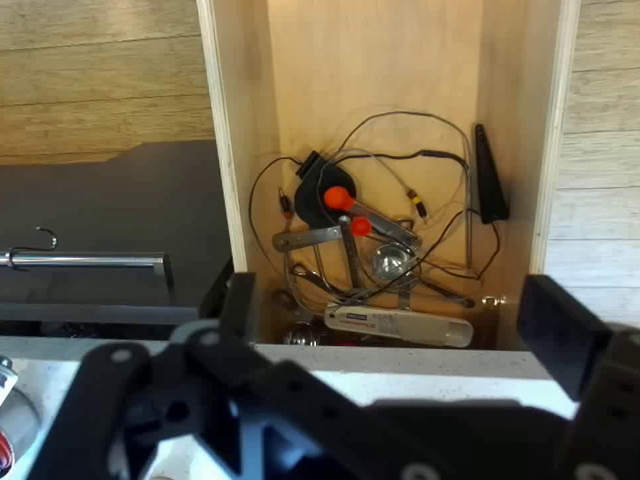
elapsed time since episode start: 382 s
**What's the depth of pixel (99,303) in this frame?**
0.461 m.

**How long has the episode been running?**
382 s

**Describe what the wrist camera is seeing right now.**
The camera looks down into an open wooden drawer holding a jumble of thin dark cables, metal utensils and a few other small items. A light wood floor and a dark panel with a metal bar handle are visible around it. Black gripper parts fill the bottom of the frame, over a pale countertop.

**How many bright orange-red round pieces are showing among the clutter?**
There are two.

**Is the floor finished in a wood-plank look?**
Yes, light wood planks.

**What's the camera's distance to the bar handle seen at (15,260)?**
0.504 m.

